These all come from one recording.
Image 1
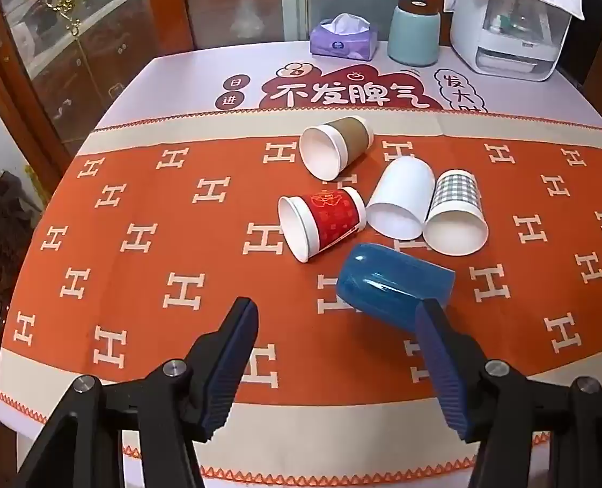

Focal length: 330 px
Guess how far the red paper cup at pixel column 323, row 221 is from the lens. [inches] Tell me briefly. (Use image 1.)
About 13.1 inches from the camera.

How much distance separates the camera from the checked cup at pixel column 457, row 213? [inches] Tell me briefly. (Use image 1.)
Roughly 13.0 inches from the viewpoint.

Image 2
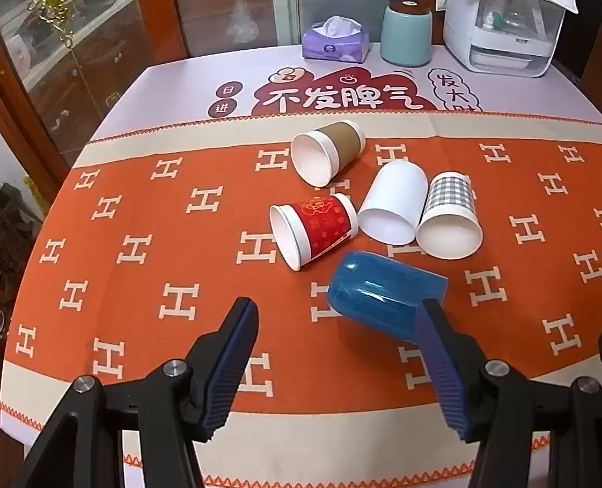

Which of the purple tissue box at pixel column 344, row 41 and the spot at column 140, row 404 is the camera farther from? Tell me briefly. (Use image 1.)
The purple tissue box at pixel column 344, row 41.

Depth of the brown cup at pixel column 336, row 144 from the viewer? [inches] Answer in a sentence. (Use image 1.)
The brown cup at pixel column 336, row 144 sits about 15.1 inches away.

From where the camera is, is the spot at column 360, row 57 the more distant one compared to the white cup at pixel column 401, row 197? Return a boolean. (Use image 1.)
True

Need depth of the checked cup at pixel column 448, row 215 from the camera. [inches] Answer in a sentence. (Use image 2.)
The camera is 12.2 inches from the checked cup at pixel column 448, row 215.

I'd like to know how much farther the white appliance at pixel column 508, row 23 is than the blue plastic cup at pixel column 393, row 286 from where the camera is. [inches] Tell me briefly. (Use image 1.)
Around 7.6 inches deeper.

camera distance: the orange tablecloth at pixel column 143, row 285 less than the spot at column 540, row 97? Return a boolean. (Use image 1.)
True

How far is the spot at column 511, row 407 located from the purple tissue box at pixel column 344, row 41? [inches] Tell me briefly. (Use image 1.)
About 28.2 inches, straight-line.

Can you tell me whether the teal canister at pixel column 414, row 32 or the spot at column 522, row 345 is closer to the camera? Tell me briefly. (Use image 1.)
Closer: the spot at column 522, row 345

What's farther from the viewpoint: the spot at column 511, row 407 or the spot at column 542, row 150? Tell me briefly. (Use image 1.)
I'd go with the spot at column 542, row 150.

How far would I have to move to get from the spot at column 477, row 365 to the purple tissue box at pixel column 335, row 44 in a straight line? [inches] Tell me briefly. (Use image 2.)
It's about 27.3 inches.

